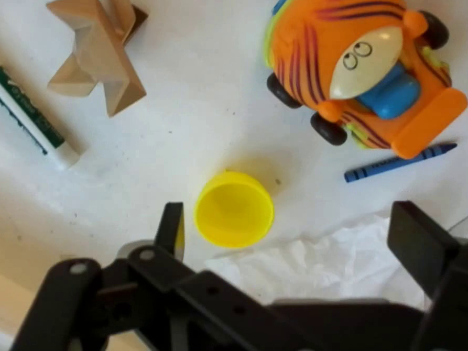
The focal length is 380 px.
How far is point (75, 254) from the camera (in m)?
0.338
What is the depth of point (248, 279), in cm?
33.6
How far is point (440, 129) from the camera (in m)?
0.225
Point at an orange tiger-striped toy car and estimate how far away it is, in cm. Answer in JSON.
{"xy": [298, 36], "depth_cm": 21.4}
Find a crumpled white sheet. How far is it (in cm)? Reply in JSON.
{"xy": [324, 267], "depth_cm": 33.2}
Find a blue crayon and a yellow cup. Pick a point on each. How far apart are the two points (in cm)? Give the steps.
Blue crayon: at (366, 172), depth ≈ 30.0 cm
Yellow cup: at (234, 215), depth ≈ 30.9 cm
Offset in the image plane ≈ 10.9 cm
Depth offset = 30.9 - 30.0 = 0.9 cm
Straight-line distance = sqrt(offset in the image plane^2 + depth offset^2) = sqrt(10.9^2 + 0.9^2) = 10.9 cm
